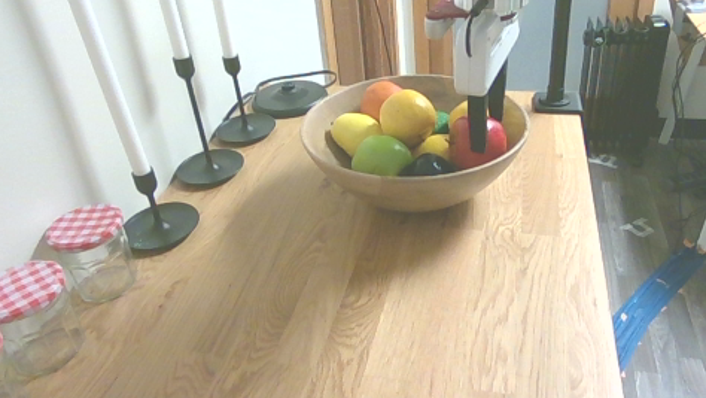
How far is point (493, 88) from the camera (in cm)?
78.7
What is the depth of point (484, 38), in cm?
62.0
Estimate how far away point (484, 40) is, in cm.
62.0
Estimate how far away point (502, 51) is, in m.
0.707
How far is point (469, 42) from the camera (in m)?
0.616
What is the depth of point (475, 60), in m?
0.628
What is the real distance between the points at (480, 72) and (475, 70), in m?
0.005
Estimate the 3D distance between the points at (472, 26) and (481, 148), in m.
0.177
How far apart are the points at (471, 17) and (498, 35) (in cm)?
8.2
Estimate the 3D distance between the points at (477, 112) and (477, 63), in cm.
9.0
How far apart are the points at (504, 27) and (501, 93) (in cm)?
10.5
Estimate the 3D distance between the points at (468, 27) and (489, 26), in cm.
3.2
